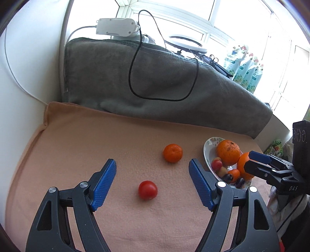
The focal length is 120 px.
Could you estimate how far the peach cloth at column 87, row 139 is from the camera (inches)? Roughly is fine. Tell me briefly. It's about 9 inches away.
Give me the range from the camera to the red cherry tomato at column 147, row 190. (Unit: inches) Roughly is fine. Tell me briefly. I'd say 7 inches.
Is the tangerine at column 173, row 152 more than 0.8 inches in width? yep
